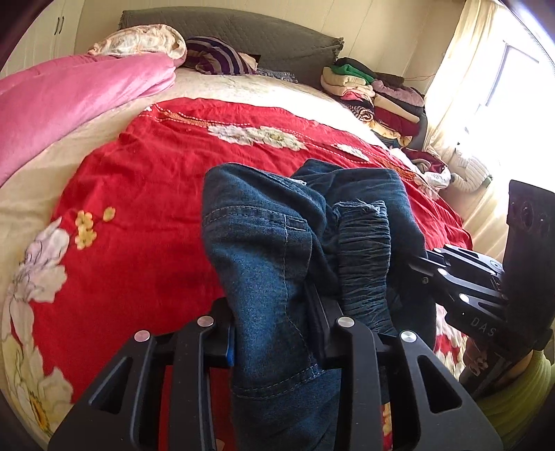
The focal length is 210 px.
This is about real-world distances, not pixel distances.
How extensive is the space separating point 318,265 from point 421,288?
8.1cm

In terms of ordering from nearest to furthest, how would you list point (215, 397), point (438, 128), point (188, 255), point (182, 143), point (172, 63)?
point (215, 397) → point (188, 255) → point (182, 143) → point (172, 63) → point (438, 128)

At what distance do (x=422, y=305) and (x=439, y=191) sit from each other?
1.715 meters

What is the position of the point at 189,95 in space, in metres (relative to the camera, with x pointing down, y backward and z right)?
(-0.462, -0.593, -0.297)

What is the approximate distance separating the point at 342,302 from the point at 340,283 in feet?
0.037

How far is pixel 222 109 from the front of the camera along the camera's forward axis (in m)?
0.467

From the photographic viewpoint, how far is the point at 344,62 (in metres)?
1.319

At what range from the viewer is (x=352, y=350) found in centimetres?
6.2

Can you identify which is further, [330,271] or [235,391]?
[330,271]

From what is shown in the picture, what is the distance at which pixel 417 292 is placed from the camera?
125 millimetres

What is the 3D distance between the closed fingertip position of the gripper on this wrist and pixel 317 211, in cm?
5.3

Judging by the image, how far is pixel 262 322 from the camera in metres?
0.085

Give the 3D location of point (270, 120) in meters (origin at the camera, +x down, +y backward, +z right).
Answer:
(-0.283, -0.510, -0.013)

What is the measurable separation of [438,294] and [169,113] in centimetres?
54.4

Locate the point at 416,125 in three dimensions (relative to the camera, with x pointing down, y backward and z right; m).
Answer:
(-0.920, -1.423, 1.250)

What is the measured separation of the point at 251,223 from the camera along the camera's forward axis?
0.356 ft

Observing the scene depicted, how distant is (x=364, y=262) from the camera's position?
0.395 ft

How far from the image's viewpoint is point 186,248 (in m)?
0.189

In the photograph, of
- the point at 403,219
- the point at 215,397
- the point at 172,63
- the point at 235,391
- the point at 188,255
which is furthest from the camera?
the point at 172,63

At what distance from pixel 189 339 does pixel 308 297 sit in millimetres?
59

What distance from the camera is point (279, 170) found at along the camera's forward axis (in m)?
0.326

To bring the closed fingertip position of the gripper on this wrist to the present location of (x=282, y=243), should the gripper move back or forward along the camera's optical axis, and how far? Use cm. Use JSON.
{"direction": "back", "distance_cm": 2.2}

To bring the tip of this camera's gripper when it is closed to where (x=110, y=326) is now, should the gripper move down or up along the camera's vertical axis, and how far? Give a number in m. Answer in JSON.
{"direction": "down", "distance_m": 0.042}

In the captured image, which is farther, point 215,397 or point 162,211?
point 162,211

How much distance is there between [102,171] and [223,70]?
1266 mm

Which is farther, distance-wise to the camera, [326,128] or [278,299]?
[326,128]

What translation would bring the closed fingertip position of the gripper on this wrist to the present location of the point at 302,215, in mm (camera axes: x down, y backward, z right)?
(-43, -1, 17)
